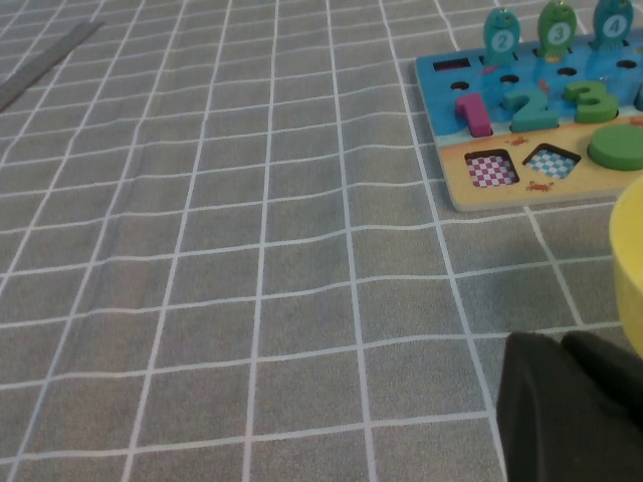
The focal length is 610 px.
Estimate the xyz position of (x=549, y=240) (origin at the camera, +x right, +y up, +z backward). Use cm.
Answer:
(11.3, 0.3, -30.7)

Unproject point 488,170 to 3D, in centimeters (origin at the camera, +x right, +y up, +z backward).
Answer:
(9.5, 4.4, -35.3)

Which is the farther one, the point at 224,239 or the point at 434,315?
the point at 224,239

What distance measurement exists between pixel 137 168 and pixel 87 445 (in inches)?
8.06

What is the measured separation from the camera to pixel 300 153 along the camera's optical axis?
1.299ft

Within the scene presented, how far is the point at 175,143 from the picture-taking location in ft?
1.39

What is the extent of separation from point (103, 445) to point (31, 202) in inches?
7.98

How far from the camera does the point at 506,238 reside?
31.2cm

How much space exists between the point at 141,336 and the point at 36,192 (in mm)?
166

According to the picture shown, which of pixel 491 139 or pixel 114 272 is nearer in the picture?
pixel 114 272

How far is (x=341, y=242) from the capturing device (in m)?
0.33

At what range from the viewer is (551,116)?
0.37 metres

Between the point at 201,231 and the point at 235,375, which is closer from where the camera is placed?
the point at 235,375

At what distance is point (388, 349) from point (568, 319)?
80 mm

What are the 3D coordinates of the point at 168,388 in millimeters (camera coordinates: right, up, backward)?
(-68, -62, -269)

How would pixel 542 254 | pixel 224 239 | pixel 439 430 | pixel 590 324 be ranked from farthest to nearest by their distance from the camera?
pixel 224 239 > pixel 542 254 > pixel 590 324 > pixel 439 430

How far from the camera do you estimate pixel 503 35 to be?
43.4cm

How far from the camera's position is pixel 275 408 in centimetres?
25.5

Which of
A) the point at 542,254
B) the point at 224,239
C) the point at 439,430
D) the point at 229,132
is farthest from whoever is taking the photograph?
the point at 229,132

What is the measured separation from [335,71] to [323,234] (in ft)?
0.63

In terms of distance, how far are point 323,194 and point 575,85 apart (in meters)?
0.18

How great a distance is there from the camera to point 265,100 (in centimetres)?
45.4

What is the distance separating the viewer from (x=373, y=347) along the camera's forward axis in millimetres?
270
